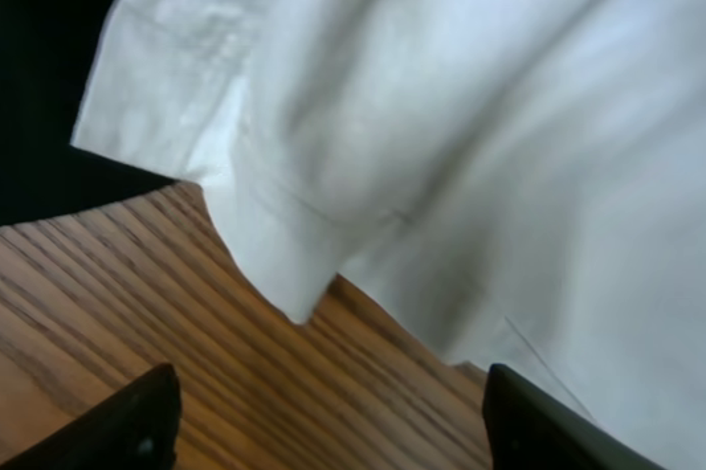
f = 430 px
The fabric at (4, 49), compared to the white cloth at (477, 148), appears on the left side in the image.
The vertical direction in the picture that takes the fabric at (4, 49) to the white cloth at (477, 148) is down.
